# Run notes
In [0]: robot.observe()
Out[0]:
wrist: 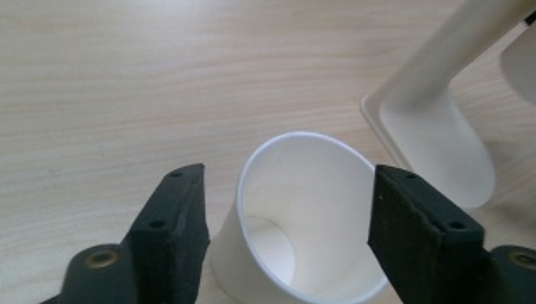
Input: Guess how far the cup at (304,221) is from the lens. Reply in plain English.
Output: About 8.8 inches.
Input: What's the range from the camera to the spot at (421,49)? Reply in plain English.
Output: Estimated at 11.1 inches.
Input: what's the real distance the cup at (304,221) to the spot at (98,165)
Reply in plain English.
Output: It comes to 5.1 inches.
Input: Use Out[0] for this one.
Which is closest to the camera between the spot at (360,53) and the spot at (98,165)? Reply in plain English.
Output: The spot at (98,165), it seems.
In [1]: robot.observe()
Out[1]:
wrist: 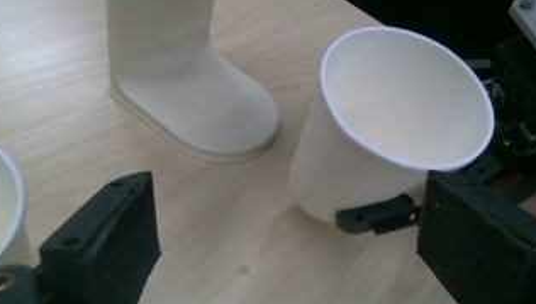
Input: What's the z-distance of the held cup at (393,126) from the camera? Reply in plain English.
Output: It's about 8.1 inches away.
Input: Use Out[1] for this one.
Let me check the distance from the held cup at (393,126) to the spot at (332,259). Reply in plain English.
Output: 3.8 inches or so.
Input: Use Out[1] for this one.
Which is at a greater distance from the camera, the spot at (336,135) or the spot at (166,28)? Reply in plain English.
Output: The farther one is the spot at (166,28).
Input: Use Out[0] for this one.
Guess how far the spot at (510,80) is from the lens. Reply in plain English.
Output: Roughly 10.5 inches.
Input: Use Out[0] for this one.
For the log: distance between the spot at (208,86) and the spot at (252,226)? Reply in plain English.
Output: The distance is about 4.4 inches.
